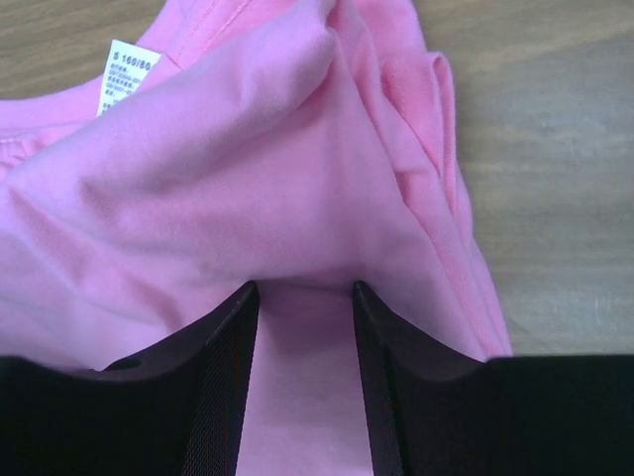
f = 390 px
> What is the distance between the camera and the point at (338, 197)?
130 mm
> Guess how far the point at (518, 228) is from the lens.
136 mm
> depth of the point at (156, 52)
154 mm
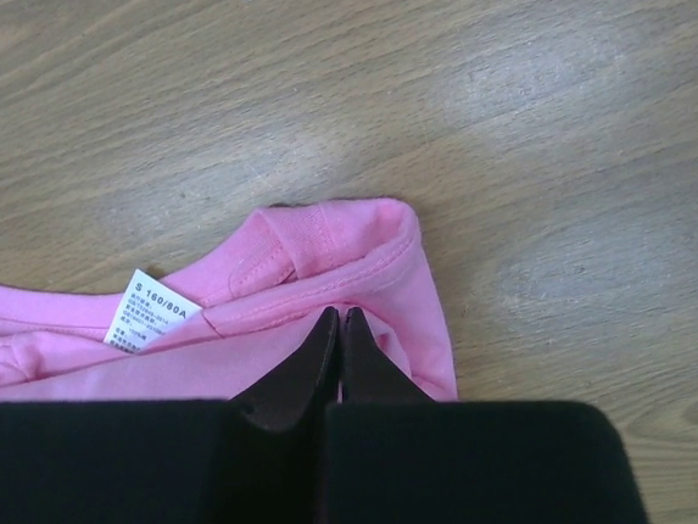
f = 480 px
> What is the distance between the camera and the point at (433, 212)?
168 mm
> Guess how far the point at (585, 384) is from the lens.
173 mm
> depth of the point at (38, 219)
192 mm
